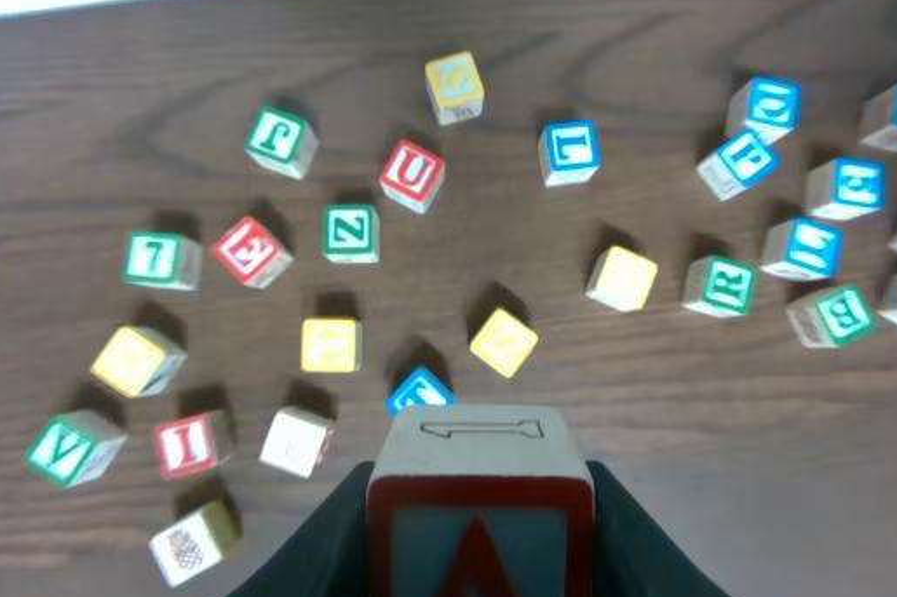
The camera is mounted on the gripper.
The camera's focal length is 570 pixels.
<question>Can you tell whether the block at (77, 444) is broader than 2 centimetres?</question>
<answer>yes</answer>
